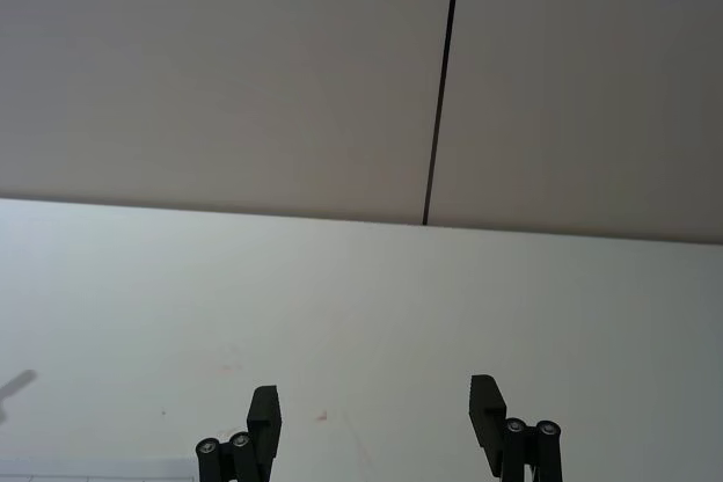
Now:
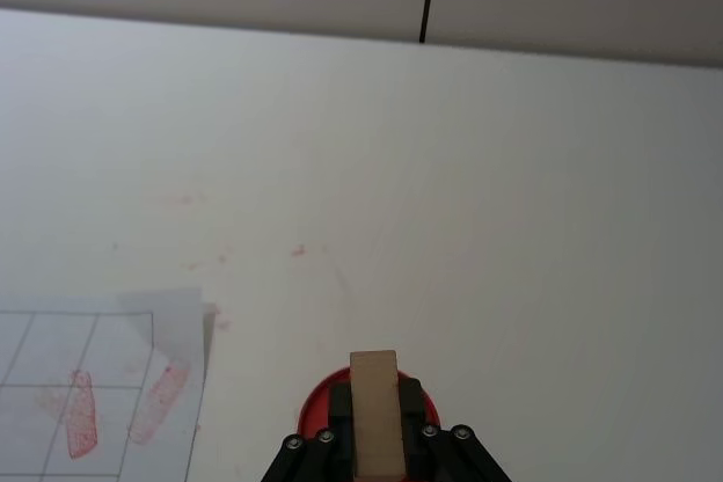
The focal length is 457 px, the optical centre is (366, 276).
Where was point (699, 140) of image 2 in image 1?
[669, 306]
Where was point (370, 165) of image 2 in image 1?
[383, 335]
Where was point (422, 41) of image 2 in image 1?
[425, 223]
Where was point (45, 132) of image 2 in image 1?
[111, 308]
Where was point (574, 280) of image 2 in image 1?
[569, 443]
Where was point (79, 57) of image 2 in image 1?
[143, 243]
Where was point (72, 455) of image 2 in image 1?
out of view
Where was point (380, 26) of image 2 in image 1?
[390, 211]
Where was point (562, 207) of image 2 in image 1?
[553, 372]
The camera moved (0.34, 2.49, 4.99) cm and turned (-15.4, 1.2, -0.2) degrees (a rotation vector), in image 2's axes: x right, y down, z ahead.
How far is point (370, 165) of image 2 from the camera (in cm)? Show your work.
In image 1: (383, 335)
Lens distortion: small
With the camera's turn undone = (383, 335) rotated by (15.4, -1.2, 0.2) degrees = (373, 211)
Parallax in y = 211 - 165 = 46 px
Pixels from centre = 211 - 276 = -65 px
Depth = (focal length * move down - pixels from centre * move ahead) / parallax = (457 * 2.49 - (-65) * 4.99) / 46 = (1137.93 - (-324.35)) / 46 = 1462.28 / 46 = 31.8 cm
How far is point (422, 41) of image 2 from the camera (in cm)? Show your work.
In image 1: (425, 223)
Lens distortion: small
With the camera's turn undone = (425, 223) rotated by (15.4, -1.2, 0.2) degrees = (420, 92)
Parallax in y = 92 - 41 = 51 px
Pixels from centre = 92 - 276 = -184 px
Depth = (focal length * move down - pixels from centre * move ahead) / parallax = (457 * 2.49 - (-184) * 4.99) / 51 = (1137.93 - (-918.16)) / 51 = 2056.09 / 51 = 40.3 cm
